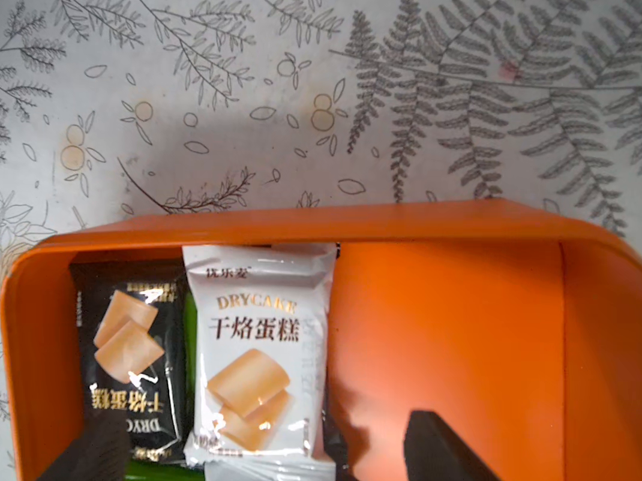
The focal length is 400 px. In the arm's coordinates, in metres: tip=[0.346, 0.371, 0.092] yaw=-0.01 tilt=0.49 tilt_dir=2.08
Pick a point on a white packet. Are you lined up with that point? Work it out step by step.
White packet: pixel (261, 291)
Where the gripper would land: (299, 359)
Error right in the picture ≈ -0.013 m
Error up in the picture ≈ 0.021 m
Picture right, in the arm's axes = (cos(yaw), sin(yaw)) = (cos(-0.01), sin(-0.01)) = (1.000, -0.010)
Picture up, in the arm's axes = (-sin(yaw), cos(yaw)) = (0.010, 1.000)
Move = error right × picture right + error up × picture up = -0.013 × (1.000, -0.010) + 0.021 × (0.010, 1.000) = (-0.013, 0.021) m
Goal = tip + move = (0.346, 0.371) + (-0.013, 0.021) = (0.333, 0.392) m
Length of the move = √((-0.013)² + 0.021²) = 0.025 m
Lined up (within 0.02 m)? 0.025 ≥ 0.02, so no
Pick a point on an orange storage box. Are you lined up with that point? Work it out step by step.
Orange storage box: pixel (505, 321)
Where the gripper would land: (299, 359)
Error right in the picture ≈ 0.070 m
Error up in the picture ≈ 0.009 m
Picture right, in the arm's axes = (cos(yaw), sin(yaw)) = (cos(-0.01), sin(-0.01)) = (1.000, -0.010)
Picture up, in the arm's axes = (-sin(yaw), cos(yaw)) = (0.010, 1.000)
Move = error right × picture right + error up × picture up = 0.070 × (1.000, -0.010) + 0.009 × (0.010, 1.000) = (0.070, 0.008) m
Goal = tip + move = (0.346, 0.371) + (0.070, 0.008) = (0.416, 0.379) m
Length of the move = √(0.070² + 0.008²) = 0.070 m
Lined up (within 0.02 m)? 0.070 ≥ 0.02, so no
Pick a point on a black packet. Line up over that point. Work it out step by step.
Black packet: pixel (149, 396)
Where the gripper would land: (299, 359)
Error right in the picture ≈ -0.057 m
Error up in the picture ≈ -0.020 m
Picture right, in the arm's axes = (cos(yaw), sin(yaw)) = (cos(-0.01), sin(-0.01)) = (1.000, -0.010)
Picture up, in the arm's axes = (-sin(yaw), cos(yaw)) = (0.010, 1.000)
Move = error right × picture right + error up × picture up = -0.057 × (1.000, -0.010) + (-0.020) × (0.010, 1.000) = (-0.057, -0.019) m
Goal = tip + move = (0.346, 0.371) + (-0.057, -0.019) = (0.289, 0.352) m
Length of the move = √((-0.057)² + (-0.019)²) = 0.060 m
Already lined up (within 0.02 m)? 0.060 ≥ 0.02, so no
